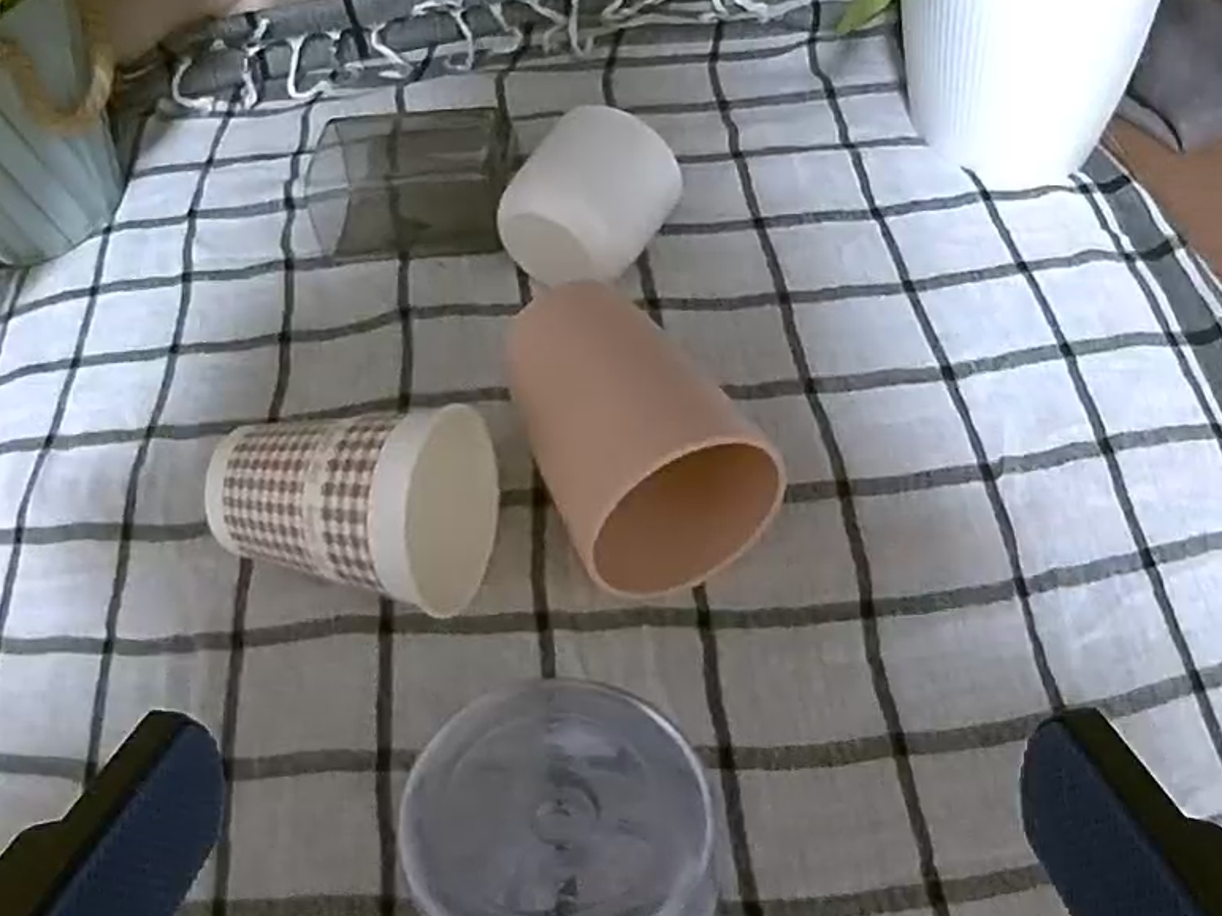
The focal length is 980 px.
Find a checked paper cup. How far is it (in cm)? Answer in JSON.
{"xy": [352, 509], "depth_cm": 31.0}
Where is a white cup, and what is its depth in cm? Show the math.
Pixel: (591, 192)
Edge pixels: (529, 276), (648, 124)
Span in the image = √((648 - 529)² + (276 - 124)²) = 193 px
Physical span ≈ 8.6 cm
Distance = focal length · physical span / span in the image = 980 · 8.6 / 193 = 43.7 cm
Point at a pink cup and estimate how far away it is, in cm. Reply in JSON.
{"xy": [637, 442], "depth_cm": 30.4}
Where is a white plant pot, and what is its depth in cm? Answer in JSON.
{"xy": [1035, 45], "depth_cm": 40.1}
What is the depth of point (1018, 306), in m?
0.421
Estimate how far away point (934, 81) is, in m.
0.462
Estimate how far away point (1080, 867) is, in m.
0.089
